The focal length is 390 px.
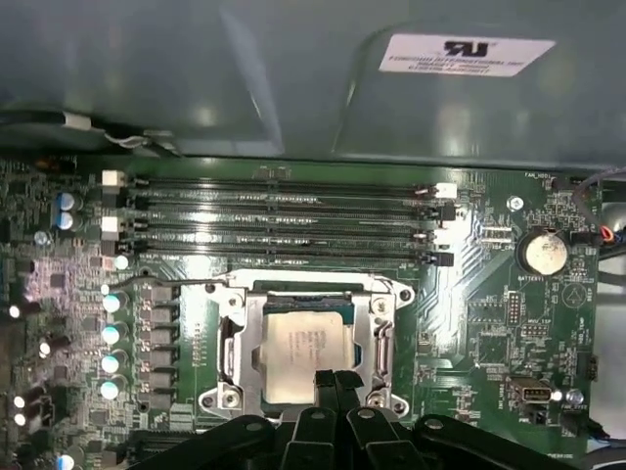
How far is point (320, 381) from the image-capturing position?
0.15m

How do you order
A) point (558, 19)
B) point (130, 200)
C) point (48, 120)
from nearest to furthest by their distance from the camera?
point (558, 19)
point (48, 120)
point (130, 200)

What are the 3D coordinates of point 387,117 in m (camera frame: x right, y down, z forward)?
(0.024, -0.038, 0.121)

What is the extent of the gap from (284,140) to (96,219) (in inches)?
4.02

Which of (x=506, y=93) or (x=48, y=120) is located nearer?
(x=506, y=93)

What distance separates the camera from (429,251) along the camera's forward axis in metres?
0.18

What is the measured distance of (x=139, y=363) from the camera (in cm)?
18.9

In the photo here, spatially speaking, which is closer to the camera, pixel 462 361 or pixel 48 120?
pixel 48 120

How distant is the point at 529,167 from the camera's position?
0.608 feet

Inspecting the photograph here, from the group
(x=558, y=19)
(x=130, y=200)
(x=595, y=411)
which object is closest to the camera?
(x=558, y=19)

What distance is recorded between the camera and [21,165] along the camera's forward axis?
0.18 meters

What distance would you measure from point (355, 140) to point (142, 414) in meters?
0.17

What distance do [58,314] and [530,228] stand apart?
0.23 meters

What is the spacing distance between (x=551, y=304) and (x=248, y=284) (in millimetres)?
149

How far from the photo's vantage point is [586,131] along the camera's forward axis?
12.7cm

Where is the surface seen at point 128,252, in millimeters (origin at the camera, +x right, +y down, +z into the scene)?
(-83, 6, 177)

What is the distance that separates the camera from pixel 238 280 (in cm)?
18.6

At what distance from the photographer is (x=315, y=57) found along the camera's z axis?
0.08 meters

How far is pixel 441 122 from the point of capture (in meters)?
0.12

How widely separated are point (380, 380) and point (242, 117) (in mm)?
134

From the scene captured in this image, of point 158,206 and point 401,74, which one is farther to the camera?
point 158,206

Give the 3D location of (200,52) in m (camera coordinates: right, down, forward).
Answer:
(-0.025, -0.043, 0.088)

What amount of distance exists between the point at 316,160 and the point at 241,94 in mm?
77
